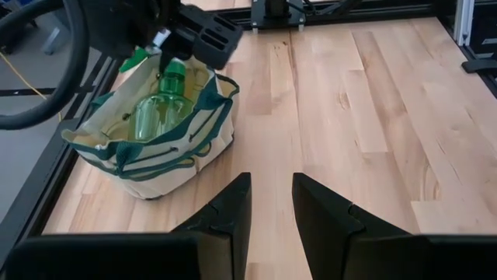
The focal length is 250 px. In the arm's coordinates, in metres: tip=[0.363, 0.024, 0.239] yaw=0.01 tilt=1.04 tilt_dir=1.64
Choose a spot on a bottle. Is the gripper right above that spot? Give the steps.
Bottle: pixel (161, 105)
Spot straight below the gripper: below the picture
Gap right in the picture: about -0.129 m
Gap up in the picture: about 0.170 m
Picture right, in the arm's axes = (cos(yaw), sin(yaw)) = (cos(0.01), sin(0.01)) = (1.000, 0.010)
Picture up, in the arm's axes = (-sin(yaw), cos(yaw)) = (-0.010, 1.000)
Move = gap right * picture right + gap up * picture up = -0.129 * (1.000, 0.010) + 0.170 * (-0.010, 1.000) = (-0.131, 0.169) m
Target = tip + move = (0.363, 0.024) + (-0.131, 0.169) = (0.232, 0.193) m
Distance to move = sqrt((-0.131)^2 + 0.169^2) = 0.214 m
Lined up (within 0.02 m)? 0.214 >= 0.02, so no
